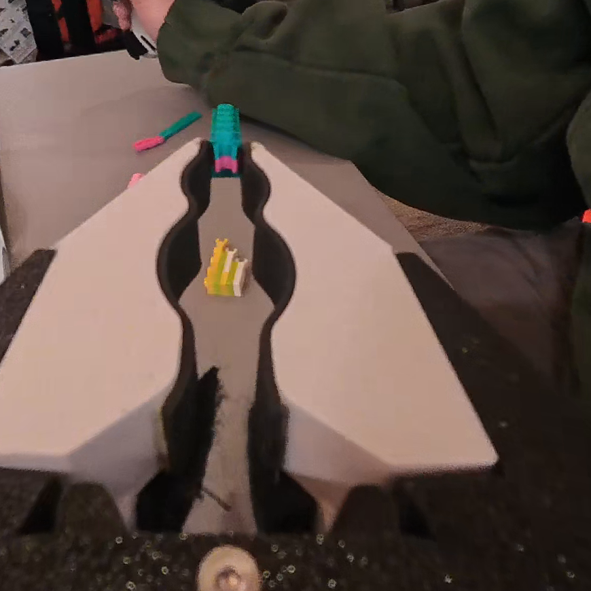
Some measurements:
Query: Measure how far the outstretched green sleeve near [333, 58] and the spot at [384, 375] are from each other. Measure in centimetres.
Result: roughly 31.4 centimetres
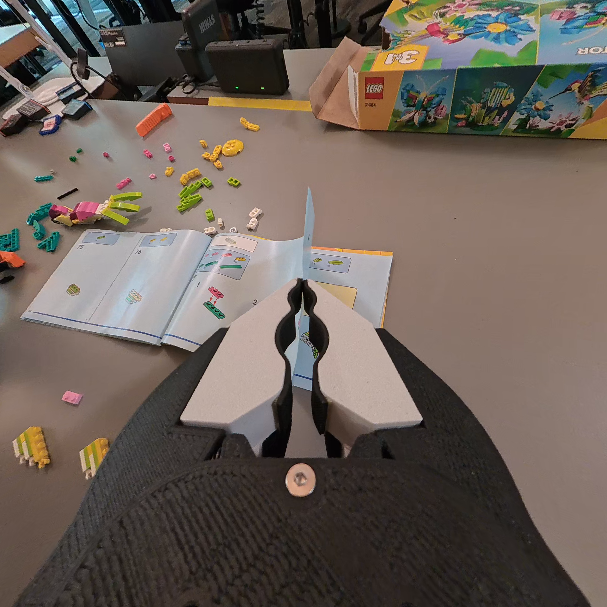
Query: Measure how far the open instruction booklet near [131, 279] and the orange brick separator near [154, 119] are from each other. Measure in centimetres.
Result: roughly 32.6 centimetres
